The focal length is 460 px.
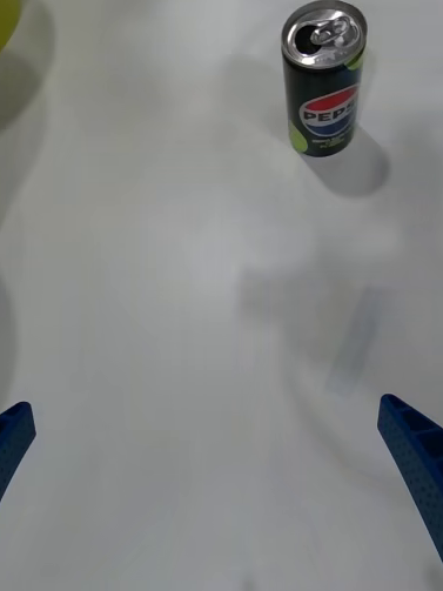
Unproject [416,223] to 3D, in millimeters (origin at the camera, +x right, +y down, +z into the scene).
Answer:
(144, -53, 341)

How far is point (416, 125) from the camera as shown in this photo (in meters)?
0.36

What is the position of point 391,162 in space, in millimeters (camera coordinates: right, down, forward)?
(132, -103, 358)

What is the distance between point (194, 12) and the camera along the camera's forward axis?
1.443 feet

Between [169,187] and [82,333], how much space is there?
0.465 ft

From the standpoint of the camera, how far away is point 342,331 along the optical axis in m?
0.33

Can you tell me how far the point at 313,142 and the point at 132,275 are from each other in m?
0.18

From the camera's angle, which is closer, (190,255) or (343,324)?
(343,324)

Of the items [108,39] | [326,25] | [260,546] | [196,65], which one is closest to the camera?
[326,25]

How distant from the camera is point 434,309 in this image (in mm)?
322

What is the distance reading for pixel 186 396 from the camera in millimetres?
340

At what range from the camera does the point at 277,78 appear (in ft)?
1.31

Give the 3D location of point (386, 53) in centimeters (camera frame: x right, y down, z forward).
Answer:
(14.0, -20.6, 38.6)

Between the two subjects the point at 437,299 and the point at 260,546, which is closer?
the point at 260,546

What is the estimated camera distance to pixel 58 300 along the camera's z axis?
383 mm

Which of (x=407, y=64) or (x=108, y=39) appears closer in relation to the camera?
(x=407, y=64)

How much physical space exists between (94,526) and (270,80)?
38.5 cm

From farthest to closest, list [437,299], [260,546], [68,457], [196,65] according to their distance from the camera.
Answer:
[196,65]
[68,457]
[437,299]
[260,546]

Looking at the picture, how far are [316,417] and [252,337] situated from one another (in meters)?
0.07

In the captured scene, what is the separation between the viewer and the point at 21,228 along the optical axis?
41.0 cm

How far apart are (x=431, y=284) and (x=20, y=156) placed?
378mm

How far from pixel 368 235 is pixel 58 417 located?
274 millimetres

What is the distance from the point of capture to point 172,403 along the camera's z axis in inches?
13.40
